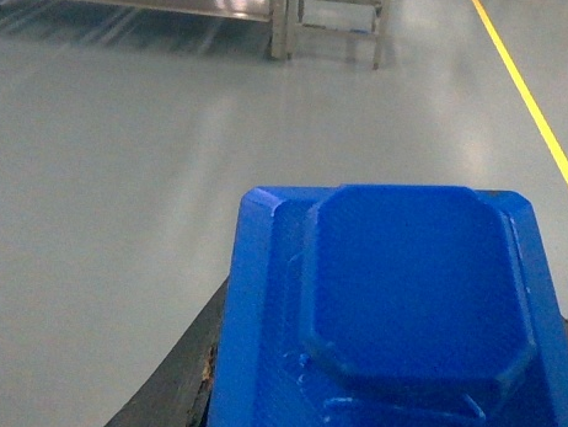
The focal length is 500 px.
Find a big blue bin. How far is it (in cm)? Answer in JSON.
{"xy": [394, 329], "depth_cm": 6.3}
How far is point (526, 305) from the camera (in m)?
0.066
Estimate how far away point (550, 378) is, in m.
0.066
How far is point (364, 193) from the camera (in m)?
0.073
